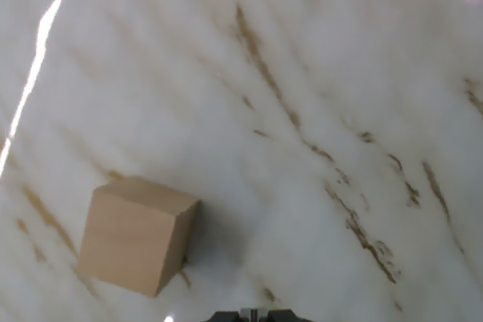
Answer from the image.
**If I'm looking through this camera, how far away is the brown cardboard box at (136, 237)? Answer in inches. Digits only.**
11.8

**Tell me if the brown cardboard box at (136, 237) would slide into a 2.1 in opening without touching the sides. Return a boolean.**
false

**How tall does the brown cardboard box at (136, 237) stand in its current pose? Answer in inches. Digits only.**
2.2

